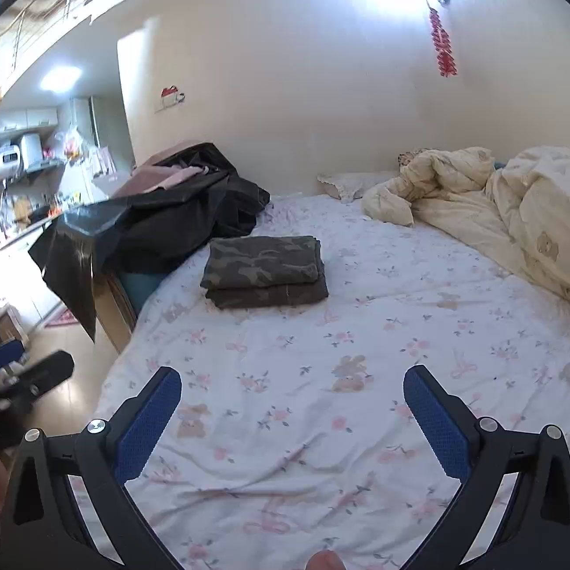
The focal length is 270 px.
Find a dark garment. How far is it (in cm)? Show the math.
Pixel: (241, 262)
Edges: (206, 264), (319, 259)
Apparent span = √((319 − 206)² + (264 − 259)²) = 113 px
Physical span ≈ 24.5 cm
Depth = focal length × physical span ÷ apparent span = 270 × 24.5 ÷ 113 = 58.5 cm
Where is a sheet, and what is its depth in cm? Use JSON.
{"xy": [292, 448], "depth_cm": 28.6}
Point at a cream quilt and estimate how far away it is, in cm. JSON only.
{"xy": [518, 222], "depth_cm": 52.1}
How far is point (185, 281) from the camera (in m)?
0.666
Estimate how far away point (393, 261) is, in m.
0.656
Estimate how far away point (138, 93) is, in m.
1.200
